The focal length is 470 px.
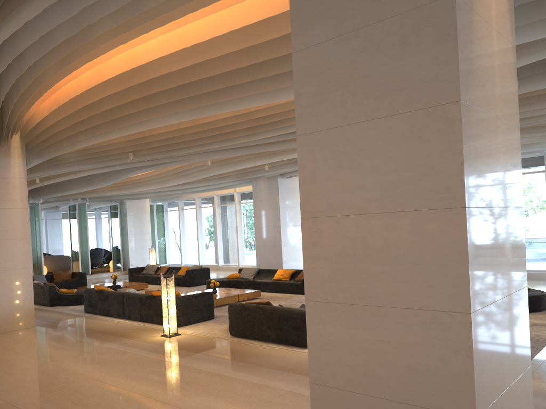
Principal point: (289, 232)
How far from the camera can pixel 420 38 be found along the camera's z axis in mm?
2908

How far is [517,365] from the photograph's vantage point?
345 cm

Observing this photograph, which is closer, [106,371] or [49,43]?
[49,43]

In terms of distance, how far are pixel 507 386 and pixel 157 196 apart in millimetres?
19890

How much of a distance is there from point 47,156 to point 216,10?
22.3ft

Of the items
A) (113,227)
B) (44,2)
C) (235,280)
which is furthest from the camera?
(113,227)

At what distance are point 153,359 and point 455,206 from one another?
213 inches

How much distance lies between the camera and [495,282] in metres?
3.13

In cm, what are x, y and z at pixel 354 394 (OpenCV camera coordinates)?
(46, 115, 333)

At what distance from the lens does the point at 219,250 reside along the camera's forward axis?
71.8 ft

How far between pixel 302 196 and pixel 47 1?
7.58ft

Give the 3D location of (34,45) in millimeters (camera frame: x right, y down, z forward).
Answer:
(-2625, -1925, 4867)

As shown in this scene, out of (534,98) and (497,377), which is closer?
(497,377)

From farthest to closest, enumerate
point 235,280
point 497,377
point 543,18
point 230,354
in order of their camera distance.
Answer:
point 235,280, point 230,354, point 543,18, point 497,377

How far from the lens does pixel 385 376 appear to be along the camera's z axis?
10.4ft

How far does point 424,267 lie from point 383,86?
1204 millimetres

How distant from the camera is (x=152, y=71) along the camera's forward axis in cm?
609

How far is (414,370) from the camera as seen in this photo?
119 inches

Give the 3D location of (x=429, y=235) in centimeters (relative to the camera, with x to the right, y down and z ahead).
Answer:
(87, 2, 292)

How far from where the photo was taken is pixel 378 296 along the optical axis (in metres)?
3.17

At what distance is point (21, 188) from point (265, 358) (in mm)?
6712

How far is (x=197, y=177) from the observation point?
49.5 feet
